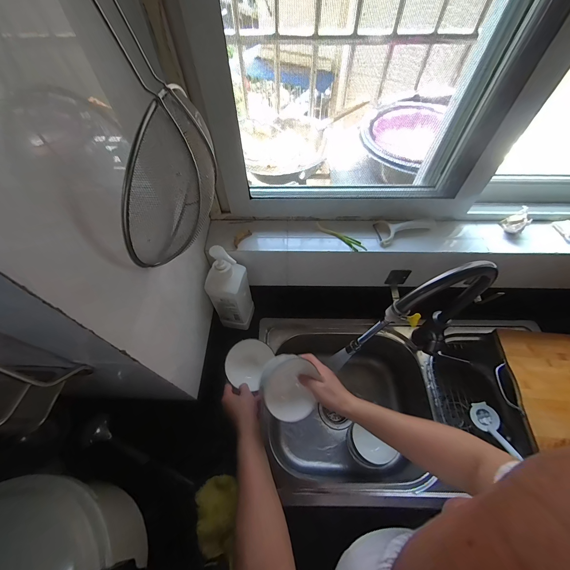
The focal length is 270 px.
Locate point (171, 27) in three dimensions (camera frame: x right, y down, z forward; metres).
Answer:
(-0.156, -0.355, 0.367)

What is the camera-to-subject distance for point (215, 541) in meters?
0.48

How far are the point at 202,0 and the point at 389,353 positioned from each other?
2.899ft

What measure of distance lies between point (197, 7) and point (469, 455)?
738 millimetres

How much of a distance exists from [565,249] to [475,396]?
43.7 cm

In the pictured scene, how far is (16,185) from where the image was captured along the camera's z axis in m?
0.70

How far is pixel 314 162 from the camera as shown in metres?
0.87

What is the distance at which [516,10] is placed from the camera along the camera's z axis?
0.38 metres

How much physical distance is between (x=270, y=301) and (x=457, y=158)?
1.761 ft

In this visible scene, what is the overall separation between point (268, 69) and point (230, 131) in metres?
0.52

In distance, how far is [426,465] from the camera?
43.3 cm

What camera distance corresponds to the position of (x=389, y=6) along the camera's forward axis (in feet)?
2.42

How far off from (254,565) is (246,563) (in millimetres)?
12

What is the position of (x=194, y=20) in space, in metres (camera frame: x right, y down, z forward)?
(-0.121, -0.355, 0.357)

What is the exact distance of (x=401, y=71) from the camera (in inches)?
33.09

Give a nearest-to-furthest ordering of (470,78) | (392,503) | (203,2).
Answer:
1. (203,2)
2. (470,78)
3. (392,503)

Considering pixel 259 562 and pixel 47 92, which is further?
pixel 47 92

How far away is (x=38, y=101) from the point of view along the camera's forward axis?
2.416 ft

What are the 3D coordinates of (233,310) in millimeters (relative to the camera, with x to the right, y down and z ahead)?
(-125, 61, 649)

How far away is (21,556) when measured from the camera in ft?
1.10

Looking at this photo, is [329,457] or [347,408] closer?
[347,408]

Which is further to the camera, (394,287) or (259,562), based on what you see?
(394,287)

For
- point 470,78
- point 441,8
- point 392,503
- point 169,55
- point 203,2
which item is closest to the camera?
point 203,2
